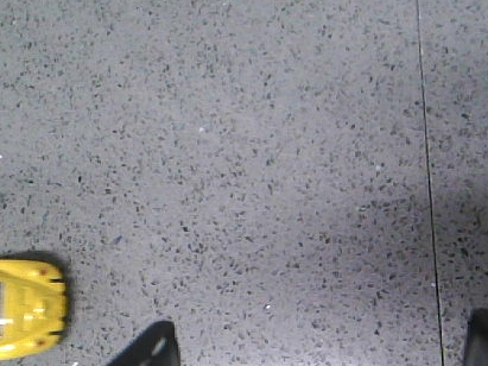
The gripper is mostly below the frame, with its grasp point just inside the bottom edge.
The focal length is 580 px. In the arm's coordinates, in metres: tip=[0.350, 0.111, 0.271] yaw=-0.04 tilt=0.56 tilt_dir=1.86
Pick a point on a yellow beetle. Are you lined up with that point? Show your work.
Yellow beetle: at (5, 305)
Where the gripper would land: (400, 325)
Gap right in the image: about -0.179 m
Gap up in the image: about 0.012 m
Image right, in the arm's axes = (cos(yaw), sin(yaw)) = (cos(-0.04), sin(-0.04)) = (0.999, -0.040)
Image up, in the arm's axes = (-sin(yaw), cos(yaw)) = (0.040, 0.999)
Move = gap right * image right + gap up * image up = -0.179 * (0.999, -0.040) + 0.012 * (0.040, 0.999) = (-0.178, 0.019) m
Target = tip + move = (0.350, 0.111) + (-0.178, 0.019) = (0.172, 0.130) m
Distance to move = sqrt((-0.178)^2 + 0.019^2) = 0.179 m
Lined up (within 0.02 m)? 0.179 >= 0.02, so no
